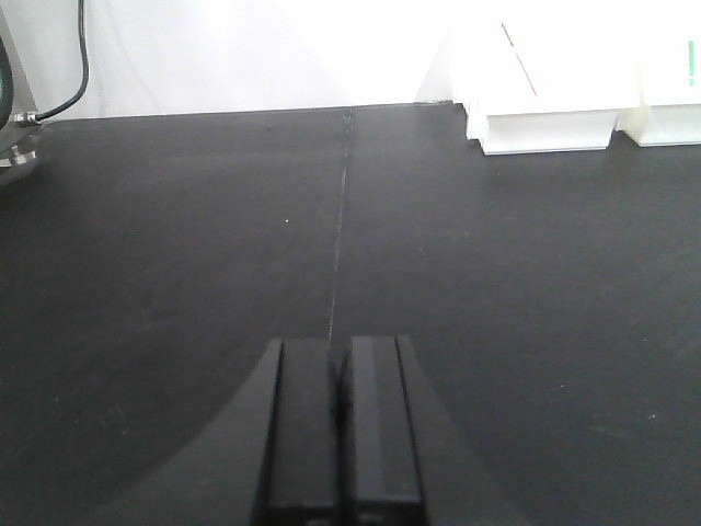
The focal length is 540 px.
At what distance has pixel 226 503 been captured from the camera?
0.069 metres

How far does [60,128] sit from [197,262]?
1.546ft

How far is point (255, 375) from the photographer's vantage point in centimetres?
10.1

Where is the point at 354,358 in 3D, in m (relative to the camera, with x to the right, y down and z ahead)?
(0.003, 0.024, 0.108)

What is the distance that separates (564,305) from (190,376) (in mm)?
251

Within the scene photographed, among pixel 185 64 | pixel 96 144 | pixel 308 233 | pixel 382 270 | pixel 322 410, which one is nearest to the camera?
pixel 322 410

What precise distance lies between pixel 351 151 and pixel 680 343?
0.397m

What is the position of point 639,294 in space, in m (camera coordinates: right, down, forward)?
(0.207, 0.038, 0.374)

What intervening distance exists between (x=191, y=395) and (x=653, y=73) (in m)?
0.530

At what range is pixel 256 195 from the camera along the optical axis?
0.554 m

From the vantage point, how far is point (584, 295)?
37.7 cm

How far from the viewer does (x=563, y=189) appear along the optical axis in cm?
51.6

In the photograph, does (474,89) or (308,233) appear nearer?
(308,233)

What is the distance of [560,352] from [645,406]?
0.053 meters

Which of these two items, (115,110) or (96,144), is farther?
(115,110)

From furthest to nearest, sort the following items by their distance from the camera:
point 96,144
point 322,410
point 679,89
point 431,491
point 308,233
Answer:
point 96,144 > point 679,89 > point 308,233 > point 322,410 > point 431,491

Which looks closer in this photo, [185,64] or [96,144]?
[96,144]

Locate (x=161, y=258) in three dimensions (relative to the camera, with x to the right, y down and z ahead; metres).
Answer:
(-0.150, 0.017, 0.462)

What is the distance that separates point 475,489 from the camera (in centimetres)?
7.3

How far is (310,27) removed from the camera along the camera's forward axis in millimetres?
741

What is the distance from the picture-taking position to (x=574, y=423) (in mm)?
287

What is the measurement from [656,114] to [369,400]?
587mm

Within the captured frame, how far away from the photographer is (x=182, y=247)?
476mm
